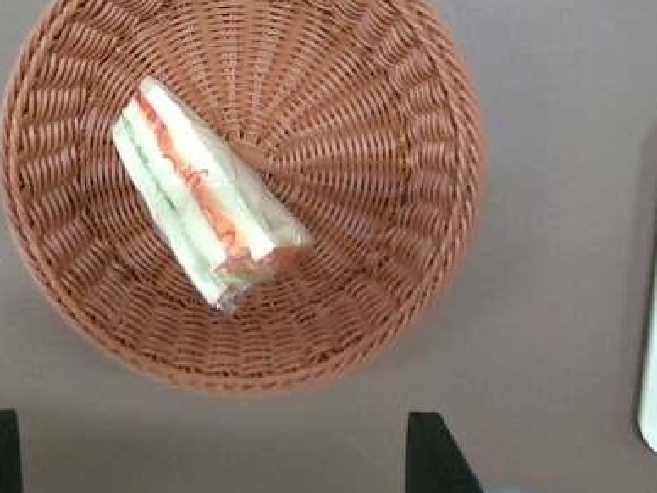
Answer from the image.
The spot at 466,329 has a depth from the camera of 0.491 m.
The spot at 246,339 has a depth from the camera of 0.458 m.
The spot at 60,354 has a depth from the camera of 0.474 m.
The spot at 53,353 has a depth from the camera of 0.473 m.
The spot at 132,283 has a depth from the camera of 0.450 m.
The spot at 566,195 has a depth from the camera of 0.469 m.
